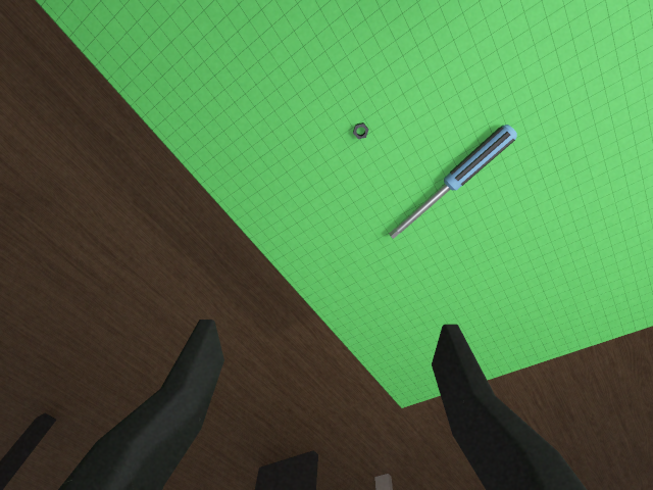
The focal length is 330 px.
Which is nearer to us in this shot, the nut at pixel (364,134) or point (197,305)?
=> The nut at pixel (364,134).
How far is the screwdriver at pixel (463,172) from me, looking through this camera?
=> 31 cm.
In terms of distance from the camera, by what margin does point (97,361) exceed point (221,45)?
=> 135 cm.
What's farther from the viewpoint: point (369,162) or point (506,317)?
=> Point (506,317).
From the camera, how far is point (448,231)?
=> 36 cm.
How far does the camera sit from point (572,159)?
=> 32 cm.
